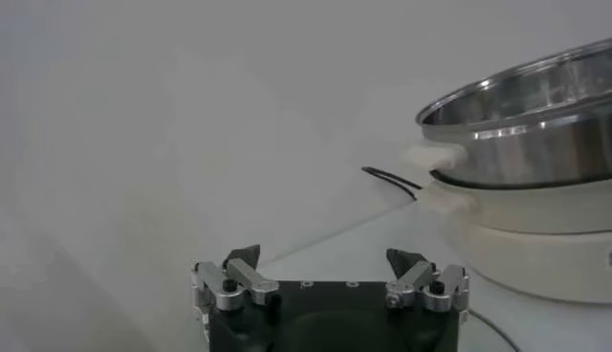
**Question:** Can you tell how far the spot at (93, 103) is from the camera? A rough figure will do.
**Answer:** 524 millimetres

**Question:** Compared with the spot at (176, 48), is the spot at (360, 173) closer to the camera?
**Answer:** No

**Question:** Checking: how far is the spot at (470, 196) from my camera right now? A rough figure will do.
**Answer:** 361 millimetres

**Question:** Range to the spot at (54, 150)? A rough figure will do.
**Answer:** 526 millimetres

